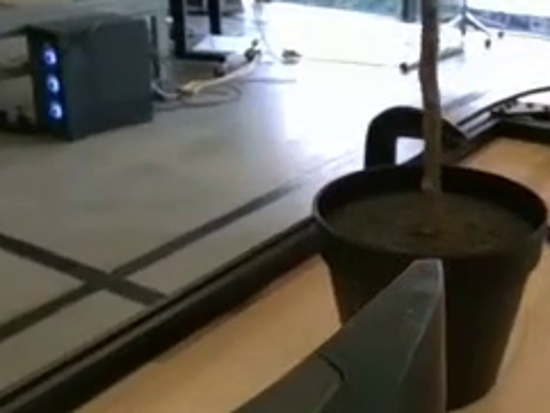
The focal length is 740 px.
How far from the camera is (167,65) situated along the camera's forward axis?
4.42 m

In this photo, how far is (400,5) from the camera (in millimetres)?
4930

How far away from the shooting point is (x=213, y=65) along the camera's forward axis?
15.673 ft

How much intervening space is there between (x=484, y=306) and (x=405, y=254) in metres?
0.05

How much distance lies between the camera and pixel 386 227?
0.39 meters

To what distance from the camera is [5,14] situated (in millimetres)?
3468

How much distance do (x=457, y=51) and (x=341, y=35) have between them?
113.6 centimetres

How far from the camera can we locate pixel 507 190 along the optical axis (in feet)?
1.31

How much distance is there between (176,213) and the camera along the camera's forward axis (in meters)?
2.79

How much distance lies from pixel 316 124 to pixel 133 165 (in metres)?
0.94

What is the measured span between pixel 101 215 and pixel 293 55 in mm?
2552

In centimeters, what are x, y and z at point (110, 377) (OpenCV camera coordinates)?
(-8.2, 8.9, 42.1)

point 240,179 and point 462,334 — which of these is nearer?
point 462,334

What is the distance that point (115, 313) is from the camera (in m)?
2.15

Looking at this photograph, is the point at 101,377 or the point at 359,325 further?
the point at 101,377

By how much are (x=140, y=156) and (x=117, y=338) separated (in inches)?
117.25

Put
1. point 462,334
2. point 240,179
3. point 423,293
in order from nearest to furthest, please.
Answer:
point 423,293, point 462,334, point 240,179

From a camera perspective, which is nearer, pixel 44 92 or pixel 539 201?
pixel 539 201

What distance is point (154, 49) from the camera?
377.9 cm

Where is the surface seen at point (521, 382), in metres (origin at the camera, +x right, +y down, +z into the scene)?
(0.134, 0.097, 0.392)

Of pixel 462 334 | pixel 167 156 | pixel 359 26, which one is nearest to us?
pixel 462 334

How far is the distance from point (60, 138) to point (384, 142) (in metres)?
3.06

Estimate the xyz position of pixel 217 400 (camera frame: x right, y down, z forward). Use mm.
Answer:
(-27, 100, 403)
